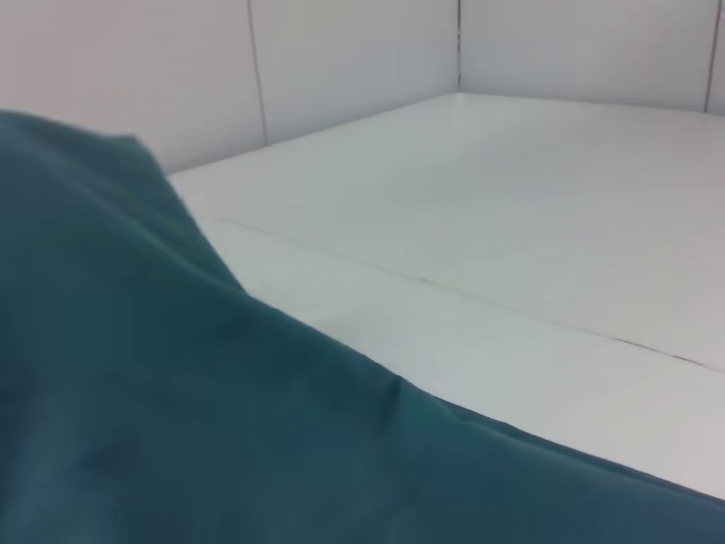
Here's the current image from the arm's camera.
- how far away is the spot at pixel [195, 502] from the camera in this shot
a) 169 mm
b) 285 mm
- b
- Next: the spot at pixel [603, 473] or the spot at pixel [417, 196], which is closer to the camera?
a) the spot at pixel [417, 196]
b) the spot at pixel [603, 473]
- b
- How far would I have to move to get from the spot at pixel [195, 502] to the spot at pixel [489, 202] in a straight line?
a) 297 mm
b) 210 mm
c) 422 mm
d) 148 mm
- c
- Estimate the distance that separates the spot at pixel [335, 415] and the spot at pixel [460, 28].
a) 1720 mm
b) 3197 mm
c) 497 mm
d) 925 mm
- d
- From the camera, how far is the spot at pixel [489, 202]?
a) 630 mm
b) 1054 mm
- a
